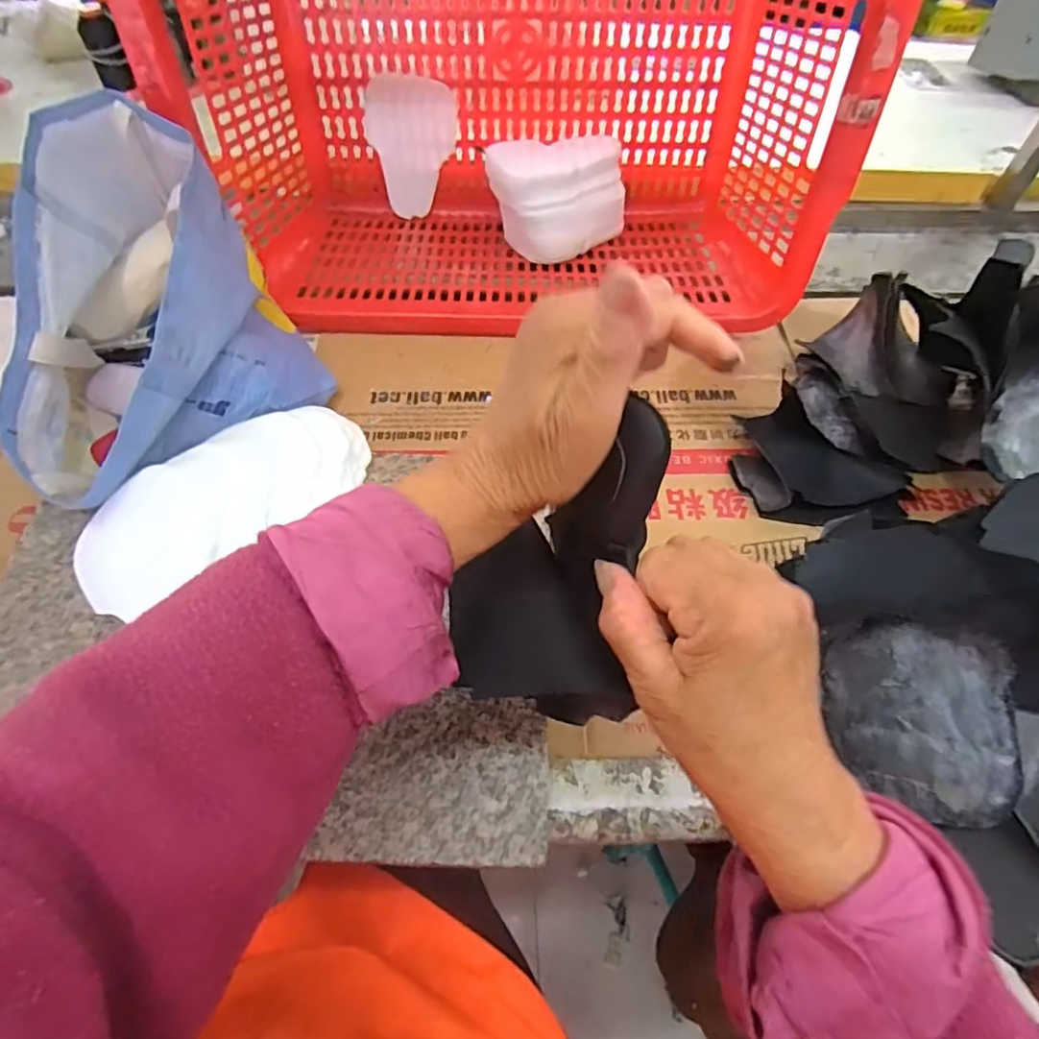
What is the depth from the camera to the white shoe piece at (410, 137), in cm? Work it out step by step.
Edge pixels: (410, 74), (410, 219)
Actual span across the line of sight ≈ 17.0 cm
Span in pixels = 219 - 74 = 145 px
Focal length ≈ 600 px
Depth = focal length × actual span / span in pixels = 600 × 17.0 / 145 = 70.3 cm
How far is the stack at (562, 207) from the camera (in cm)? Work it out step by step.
Edge pixels: (492, 193), (625, 193)
Actual span across the line of sight ≈ 15.1 cm
Span in pixels = 625 - 492 = 133 px
Depth = focal length × actual span / span in pixels = 600 × 15.1 / 133 = 68.1 cm
